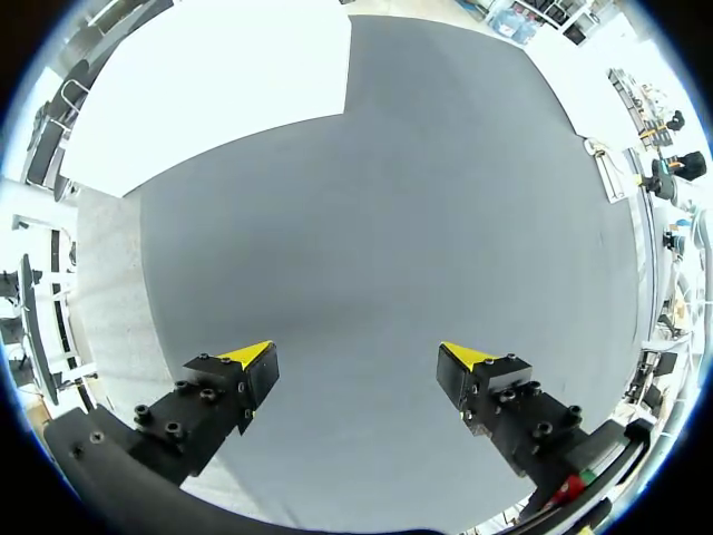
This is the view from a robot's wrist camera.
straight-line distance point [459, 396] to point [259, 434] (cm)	28.6
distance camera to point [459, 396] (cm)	8.4
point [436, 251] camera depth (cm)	26.5
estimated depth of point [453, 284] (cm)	26.5
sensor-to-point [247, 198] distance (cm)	24.8
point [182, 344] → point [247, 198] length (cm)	20.7
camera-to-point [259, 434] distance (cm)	23.6
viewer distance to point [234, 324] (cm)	24.1
